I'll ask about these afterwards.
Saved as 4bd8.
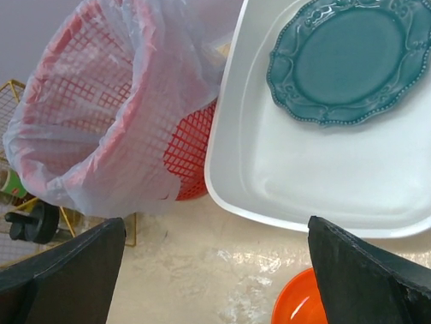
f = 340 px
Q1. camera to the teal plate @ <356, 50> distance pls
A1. Estimated at 430 millimeters.

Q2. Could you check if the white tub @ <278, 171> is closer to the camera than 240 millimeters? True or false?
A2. false

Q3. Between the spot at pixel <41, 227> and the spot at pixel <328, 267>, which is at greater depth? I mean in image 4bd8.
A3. The spot at pixel <41, 227> is the farther one.

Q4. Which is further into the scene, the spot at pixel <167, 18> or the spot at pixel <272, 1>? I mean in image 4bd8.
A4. The spot at pixel <272, 1> is farther.

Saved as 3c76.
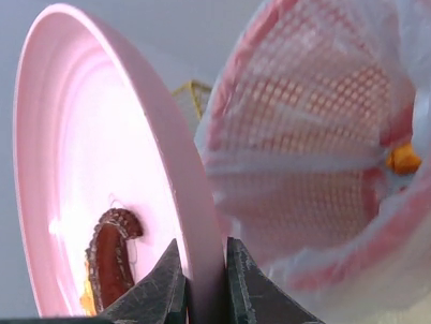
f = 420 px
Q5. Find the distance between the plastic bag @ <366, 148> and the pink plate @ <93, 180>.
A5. Estimated: 344 millimeters.

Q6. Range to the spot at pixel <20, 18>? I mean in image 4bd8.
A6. I'd estimate 624 millimeters.

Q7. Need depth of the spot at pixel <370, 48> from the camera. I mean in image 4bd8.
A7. Somewhere near 421 millimeters.

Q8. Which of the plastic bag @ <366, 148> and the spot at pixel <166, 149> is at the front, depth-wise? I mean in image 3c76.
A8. Closer: the spot at pixel <166, 149>

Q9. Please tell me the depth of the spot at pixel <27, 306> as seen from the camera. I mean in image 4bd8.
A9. 74 millimeters or so.

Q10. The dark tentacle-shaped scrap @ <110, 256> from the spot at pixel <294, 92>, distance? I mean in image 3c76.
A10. ~281 millimeters

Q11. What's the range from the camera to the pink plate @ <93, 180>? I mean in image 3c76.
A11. Close to 224 millimeters.

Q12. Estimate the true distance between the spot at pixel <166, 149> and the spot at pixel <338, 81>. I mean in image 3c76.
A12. About 337 millimeters, straight-line.

